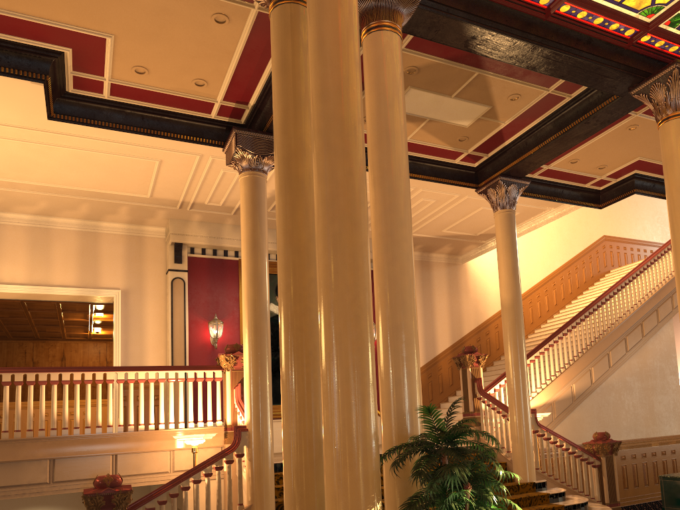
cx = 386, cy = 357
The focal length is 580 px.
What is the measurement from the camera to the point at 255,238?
7506 millimetres

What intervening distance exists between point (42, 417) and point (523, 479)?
271 inches

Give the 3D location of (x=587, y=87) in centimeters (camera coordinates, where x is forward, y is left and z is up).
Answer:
(757, -260, 354)

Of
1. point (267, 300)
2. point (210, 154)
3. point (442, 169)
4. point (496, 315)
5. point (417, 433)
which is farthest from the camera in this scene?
point (496, 315)

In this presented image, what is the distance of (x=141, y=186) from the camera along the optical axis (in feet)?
32.7

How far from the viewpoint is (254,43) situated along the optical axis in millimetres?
6314

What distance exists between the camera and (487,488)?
12.7ft

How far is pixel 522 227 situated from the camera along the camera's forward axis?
13.3 m

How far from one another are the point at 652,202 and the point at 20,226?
1822 cm

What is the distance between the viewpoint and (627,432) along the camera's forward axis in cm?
1218

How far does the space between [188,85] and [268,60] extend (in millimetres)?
1122

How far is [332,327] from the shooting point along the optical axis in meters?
3.53

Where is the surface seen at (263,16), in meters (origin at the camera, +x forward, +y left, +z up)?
(5.92, 1.30, 3.50)

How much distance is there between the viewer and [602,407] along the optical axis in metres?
11.9

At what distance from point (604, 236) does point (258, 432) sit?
47.8ft

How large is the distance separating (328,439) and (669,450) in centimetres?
1145

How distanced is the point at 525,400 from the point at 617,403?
3956 mm

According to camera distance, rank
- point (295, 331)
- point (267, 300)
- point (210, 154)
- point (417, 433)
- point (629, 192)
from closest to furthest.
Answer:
point (295, 331) → point (417, 433) → point (267, 300) → point (210, 154) → point (629, 192)

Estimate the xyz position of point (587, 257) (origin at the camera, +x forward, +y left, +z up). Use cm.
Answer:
(1767, -614, 306)

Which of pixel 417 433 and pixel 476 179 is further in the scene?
pixel 476 179

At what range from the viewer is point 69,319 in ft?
42.6

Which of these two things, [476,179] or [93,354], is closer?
[476,179]
